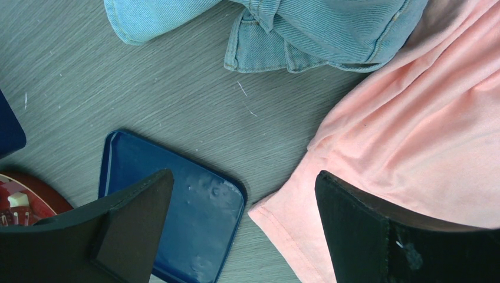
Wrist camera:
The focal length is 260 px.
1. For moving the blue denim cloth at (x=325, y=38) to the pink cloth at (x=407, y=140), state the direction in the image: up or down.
Down
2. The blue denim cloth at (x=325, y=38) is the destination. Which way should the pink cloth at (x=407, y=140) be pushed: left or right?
Left
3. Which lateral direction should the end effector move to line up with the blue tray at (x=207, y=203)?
Left
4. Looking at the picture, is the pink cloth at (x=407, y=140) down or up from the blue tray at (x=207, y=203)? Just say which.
Up
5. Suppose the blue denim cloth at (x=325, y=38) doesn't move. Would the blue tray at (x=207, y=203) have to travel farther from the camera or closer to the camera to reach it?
Closer
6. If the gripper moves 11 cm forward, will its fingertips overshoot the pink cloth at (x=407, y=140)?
Yes
